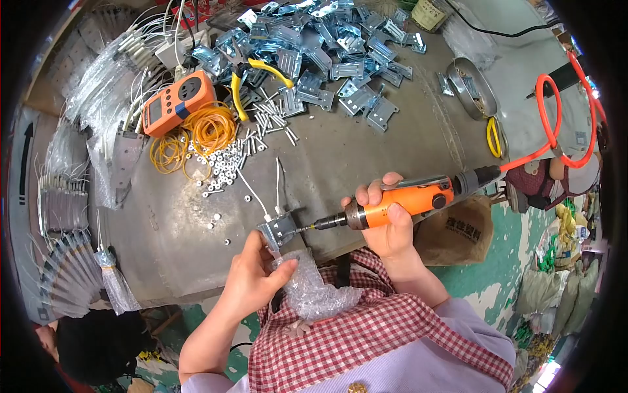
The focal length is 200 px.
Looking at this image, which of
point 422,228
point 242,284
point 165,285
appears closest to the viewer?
point 242,284

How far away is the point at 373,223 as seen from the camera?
23.0 cm

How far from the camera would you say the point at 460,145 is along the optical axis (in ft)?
1.043

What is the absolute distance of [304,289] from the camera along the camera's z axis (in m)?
0.232

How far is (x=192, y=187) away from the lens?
29.0 centimetres

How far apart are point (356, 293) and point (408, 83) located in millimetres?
386

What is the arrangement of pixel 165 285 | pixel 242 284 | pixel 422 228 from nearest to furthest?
pixel 242 284
pixel 165 285
pixel 422 228

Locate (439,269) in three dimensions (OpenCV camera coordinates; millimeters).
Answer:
(872, 488, 1080)

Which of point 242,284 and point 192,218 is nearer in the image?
point 242,284

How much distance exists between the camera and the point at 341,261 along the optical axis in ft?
1.158

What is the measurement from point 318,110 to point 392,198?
183 mm

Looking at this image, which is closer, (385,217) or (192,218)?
(385,217)

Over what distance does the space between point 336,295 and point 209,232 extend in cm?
21.4

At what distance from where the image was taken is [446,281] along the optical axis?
42.62 inches

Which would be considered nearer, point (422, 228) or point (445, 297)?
point (445, 297)

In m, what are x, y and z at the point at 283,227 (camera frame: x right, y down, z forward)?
(-0.034, 0.040, 0.260)

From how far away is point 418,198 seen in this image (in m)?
0.211

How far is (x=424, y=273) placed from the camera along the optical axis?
0.275m

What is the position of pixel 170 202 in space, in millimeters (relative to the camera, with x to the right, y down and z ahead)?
(-238, 10, 282)

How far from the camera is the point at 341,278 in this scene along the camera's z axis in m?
0.326

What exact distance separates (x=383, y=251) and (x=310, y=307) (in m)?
0.128

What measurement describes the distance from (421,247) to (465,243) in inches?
10.47

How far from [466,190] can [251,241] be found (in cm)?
27.6
